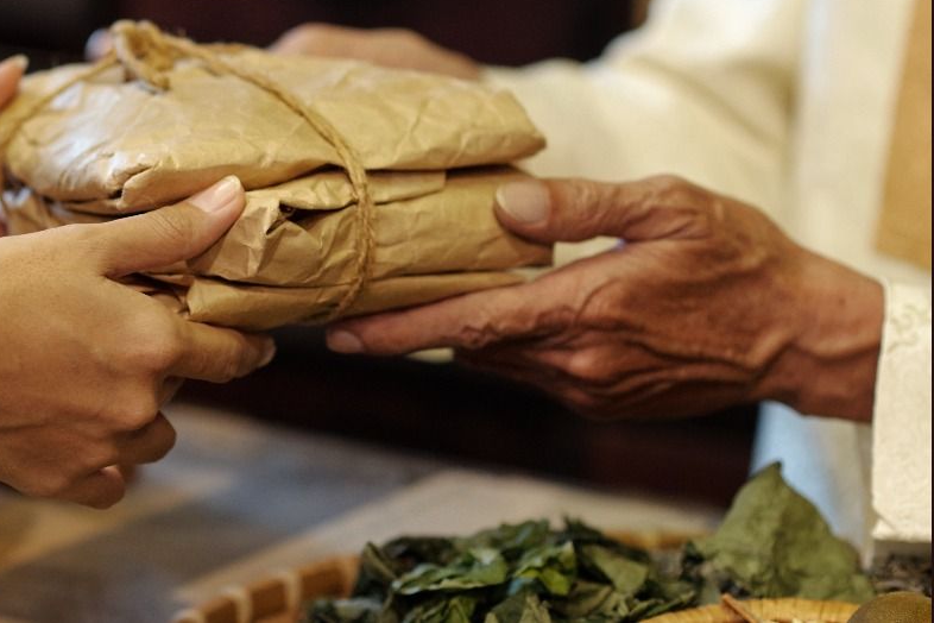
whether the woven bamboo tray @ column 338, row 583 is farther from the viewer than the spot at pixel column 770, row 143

no

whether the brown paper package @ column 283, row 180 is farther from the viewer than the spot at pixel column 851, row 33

no

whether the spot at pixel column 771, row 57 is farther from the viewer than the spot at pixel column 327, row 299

yes

